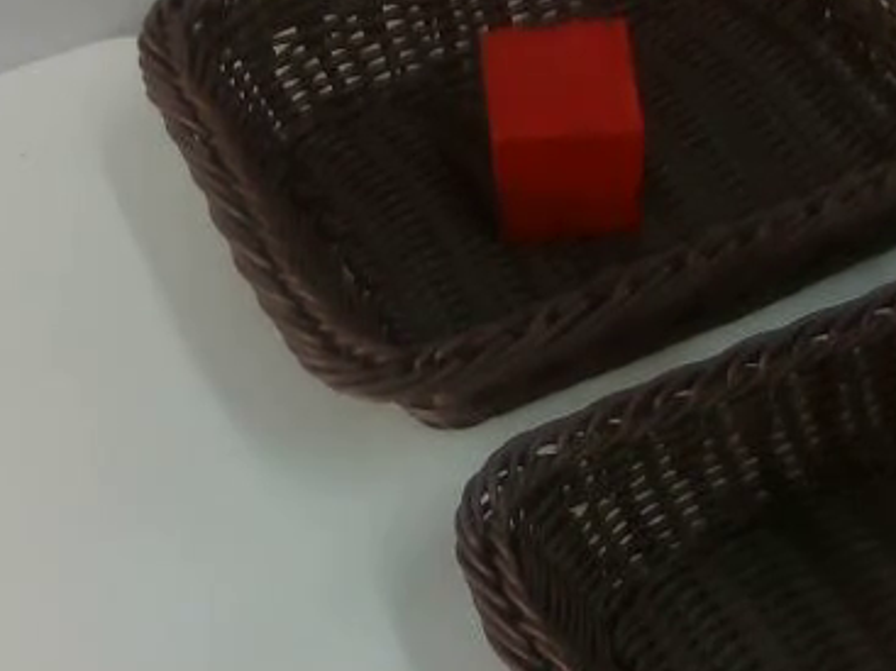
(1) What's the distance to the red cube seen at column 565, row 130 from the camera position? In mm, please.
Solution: Approximately 482 millimetres
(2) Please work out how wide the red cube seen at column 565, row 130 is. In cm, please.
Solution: Approximately 4.9 centimetres
